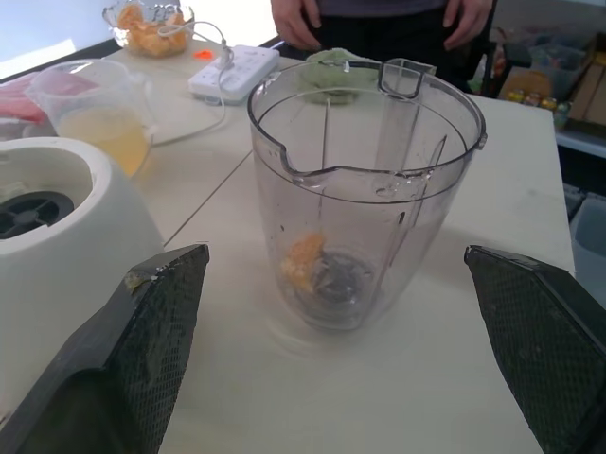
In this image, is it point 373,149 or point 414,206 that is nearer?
point 414,206

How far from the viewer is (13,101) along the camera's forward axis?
440 millimetres

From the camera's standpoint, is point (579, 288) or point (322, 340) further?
point (322, 340)

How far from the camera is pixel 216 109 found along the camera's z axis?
1.796ft

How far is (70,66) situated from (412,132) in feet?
1.259

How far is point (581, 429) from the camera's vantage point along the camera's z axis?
5.9cm

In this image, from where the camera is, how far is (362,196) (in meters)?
0.170

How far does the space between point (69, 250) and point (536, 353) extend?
0.196 metres

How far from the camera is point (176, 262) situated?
3.11 inches

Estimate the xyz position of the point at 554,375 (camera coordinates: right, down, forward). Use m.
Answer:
(0.045, 0.026, 0.066)

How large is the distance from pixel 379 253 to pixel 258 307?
0.143 metres

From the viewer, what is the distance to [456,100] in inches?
8.46

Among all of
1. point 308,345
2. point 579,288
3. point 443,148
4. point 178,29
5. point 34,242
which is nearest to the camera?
point 579,288

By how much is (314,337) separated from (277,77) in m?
0.196

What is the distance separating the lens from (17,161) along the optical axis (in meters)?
0.220

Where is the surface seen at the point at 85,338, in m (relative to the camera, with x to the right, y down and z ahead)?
(-0.034, 0.017, 0.058)

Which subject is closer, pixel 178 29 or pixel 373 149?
pixel 373 149

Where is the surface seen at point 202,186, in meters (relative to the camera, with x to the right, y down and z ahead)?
(-0.115, -0.048, 0.426)

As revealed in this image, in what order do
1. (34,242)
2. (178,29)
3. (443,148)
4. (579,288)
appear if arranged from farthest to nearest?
(178,29), (443,148), (34,242), (579,288)

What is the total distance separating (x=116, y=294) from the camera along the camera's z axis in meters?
0.066

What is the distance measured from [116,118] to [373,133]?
0.292 meters

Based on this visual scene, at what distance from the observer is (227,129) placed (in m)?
0.510
